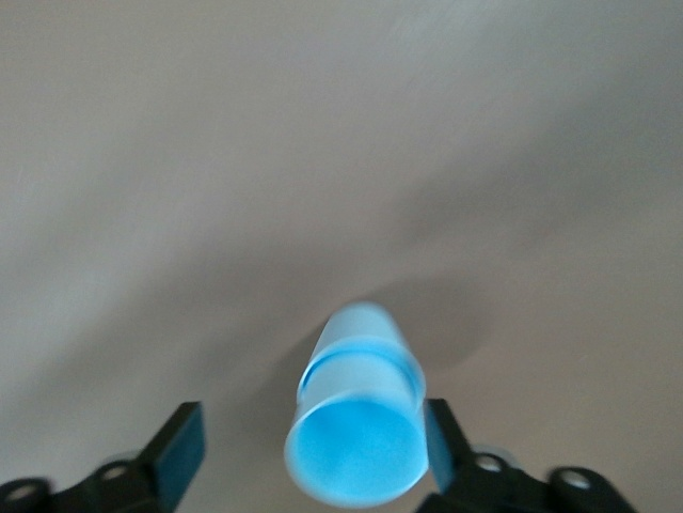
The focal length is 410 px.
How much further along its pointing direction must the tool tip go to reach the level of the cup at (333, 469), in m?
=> Roughly 0.034 m.
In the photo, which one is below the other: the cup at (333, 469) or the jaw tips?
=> The cup at (333, 469).
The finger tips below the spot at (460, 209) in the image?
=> Yes.
